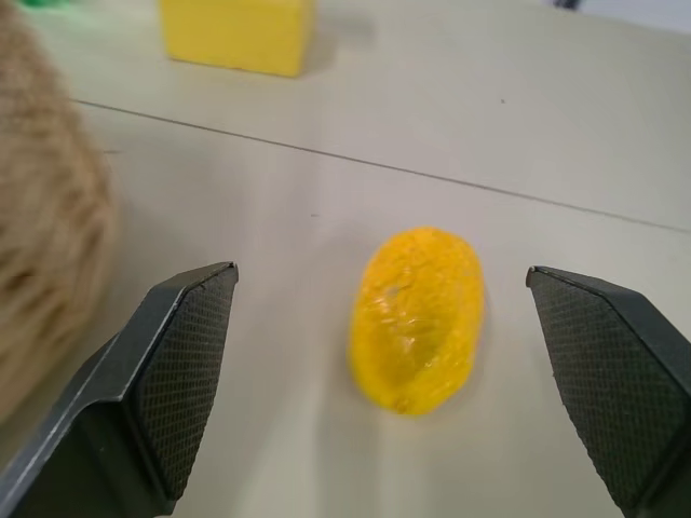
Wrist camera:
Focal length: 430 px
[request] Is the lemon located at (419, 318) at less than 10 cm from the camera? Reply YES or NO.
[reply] NO
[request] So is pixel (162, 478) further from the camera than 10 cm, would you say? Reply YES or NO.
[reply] NO
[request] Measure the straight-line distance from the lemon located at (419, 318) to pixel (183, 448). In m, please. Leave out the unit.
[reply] 0.087
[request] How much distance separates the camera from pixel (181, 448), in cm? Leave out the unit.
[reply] 6.9
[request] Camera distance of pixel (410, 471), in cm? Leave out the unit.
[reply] 13.7
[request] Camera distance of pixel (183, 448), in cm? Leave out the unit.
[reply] 6.9
